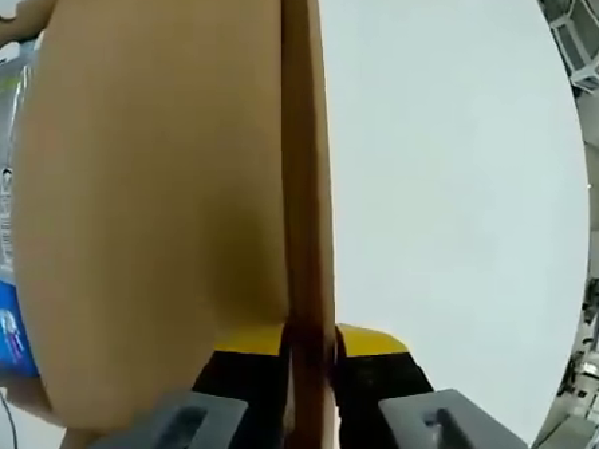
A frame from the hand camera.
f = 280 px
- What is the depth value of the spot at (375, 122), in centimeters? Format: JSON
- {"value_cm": 21.4}
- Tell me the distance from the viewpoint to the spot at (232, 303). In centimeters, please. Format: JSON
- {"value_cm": 13.3}
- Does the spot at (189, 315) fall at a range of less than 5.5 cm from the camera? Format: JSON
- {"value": false}
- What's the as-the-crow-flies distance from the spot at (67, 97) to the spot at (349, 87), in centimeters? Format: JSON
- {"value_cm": 20.8}
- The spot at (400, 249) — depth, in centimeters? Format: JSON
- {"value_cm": 21.9}
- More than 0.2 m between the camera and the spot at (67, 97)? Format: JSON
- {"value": false}
